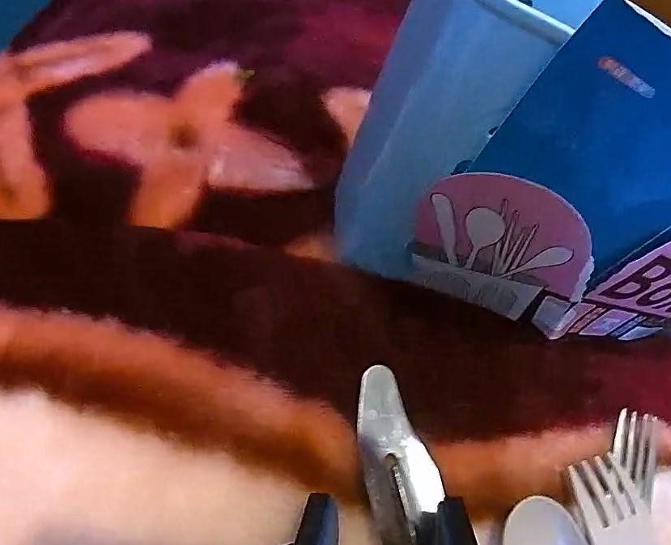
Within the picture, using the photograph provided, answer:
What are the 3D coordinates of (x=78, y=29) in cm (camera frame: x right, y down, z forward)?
(-13.5, -13.4, 21.6)

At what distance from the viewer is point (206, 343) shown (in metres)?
0.134

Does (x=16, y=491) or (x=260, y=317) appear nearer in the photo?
(x=16, y=491)

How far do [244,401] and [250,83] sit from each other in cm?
14.8

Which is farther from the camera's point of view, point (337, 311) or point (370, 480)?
point (337, 311)

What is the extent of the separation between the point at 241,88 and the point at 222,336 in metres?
0.124

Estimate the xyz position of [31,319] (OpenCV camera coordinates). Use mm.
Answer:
(-88, 9, 126)

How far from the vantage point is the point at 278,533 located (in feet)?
0.359

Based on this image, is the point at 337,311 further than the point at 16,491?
Yes

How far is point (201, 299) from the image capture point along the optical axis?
14.1cm

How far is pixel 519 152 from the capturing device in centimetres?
11.4

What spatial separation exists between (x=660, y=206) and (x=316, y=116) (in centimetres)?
14.3

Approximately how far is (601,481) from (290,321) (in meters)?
0.109

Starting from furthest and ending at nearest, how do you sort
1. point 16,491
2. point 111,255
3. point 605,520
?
point 111,255, point 605,520, point 16,491

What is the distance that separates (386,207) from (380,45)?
0.163m

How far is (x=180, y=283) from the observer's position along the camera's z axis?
0.468ft

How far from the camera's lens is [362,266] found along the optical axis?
0.562 feet

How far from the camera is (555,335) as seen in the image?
159mm

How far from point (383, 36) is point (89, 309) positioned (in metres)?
0.229

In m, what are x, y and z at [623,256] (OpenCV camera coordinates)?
(0.083, -0.008, 0.129)

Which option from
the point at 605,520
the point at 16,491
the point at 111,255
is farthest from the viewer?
the point at 111,255

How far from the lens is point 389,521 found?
0.368ft

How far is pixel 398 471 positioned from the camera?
11.8 centimetres
